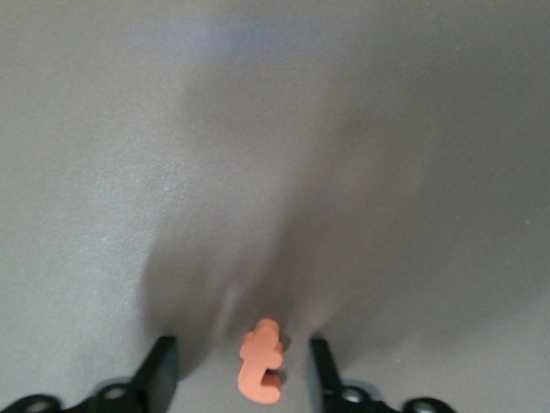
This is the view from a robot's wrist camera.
Q1. How far is pixel (312, 120) from where the picture was taken, in mm?
A1. It's 138mm away.

Q2. distance camera pixel (417, 335)
(in mm)
A2. Approximately 151mm.

Q3. From this vantage point, how far off is pixel (506, 128), in mm?
A3. Its depth is about 137mm.

Q4. Work out how far pixel (346, 343) is from the camera's viewpoint. (in mm)
A4. Somewhere near 152mm.

Q5. Measure the straight-line distance from pixel (238, 167) to pixel (417, 335). (in mm)
A5. Just about 94mm.

